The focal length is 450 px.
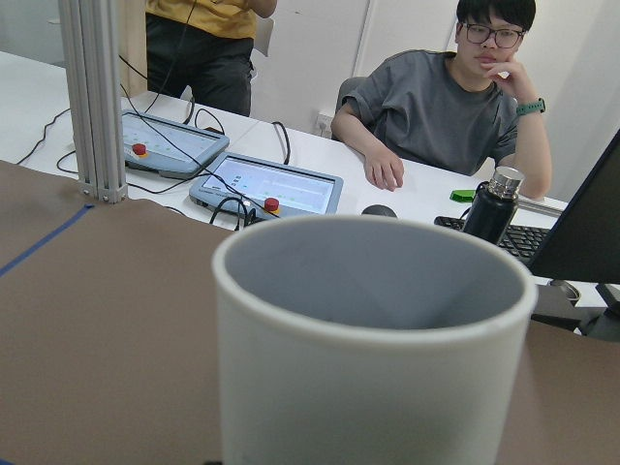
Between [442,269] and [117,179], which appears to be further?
[117,179]

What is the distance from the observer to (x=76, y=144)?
0.643 metres

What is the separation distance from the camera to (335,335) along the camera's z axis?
0.078 m

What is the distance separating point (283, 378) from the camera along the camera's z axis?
0.285 feet

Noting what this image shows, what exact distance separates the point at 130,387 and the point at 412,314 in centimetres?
38.6

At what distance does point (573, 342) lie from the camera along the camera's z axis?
613 mm

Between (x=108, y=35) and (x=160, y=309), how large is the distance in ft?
1.126

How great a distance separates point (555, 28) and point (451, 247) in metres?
2.413

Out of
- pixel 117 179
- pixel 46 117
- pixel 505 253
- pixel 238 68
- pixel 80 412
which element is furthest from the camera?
pixel 238 68

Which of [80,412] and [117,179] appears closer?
[80,412]

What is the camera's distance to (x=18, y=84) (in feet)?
4.112

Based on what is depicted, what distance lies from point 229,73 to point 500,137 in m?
0.907

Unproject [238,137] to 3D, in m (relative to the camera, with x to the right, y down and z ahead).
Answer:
(-0.196, -0.254, 1.212)

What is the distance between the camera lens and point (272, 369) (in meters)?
0.089

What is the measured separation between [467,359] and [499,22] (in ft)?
4.048

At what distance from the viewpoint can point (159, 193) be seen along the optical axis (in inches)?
36.31

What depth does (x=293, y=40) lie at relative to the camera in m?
2.371

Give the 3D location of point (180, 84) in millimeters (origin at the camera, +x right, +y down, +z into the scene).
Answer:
(-464, -521, 1594)

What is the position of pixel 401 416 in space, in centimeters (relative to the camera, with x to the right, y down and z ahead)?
(1.7, 3.4, 8.3)

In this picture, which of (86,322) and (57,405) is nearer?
(57,405)

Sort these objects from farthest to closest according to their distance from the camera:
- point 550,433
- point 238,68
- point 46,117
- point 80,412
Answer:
point 238,68
point 46,117
point 550,433
point 80,412

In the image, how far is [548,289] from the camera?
0.768m

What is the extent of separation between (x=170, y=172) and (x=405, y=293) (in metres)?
0.889
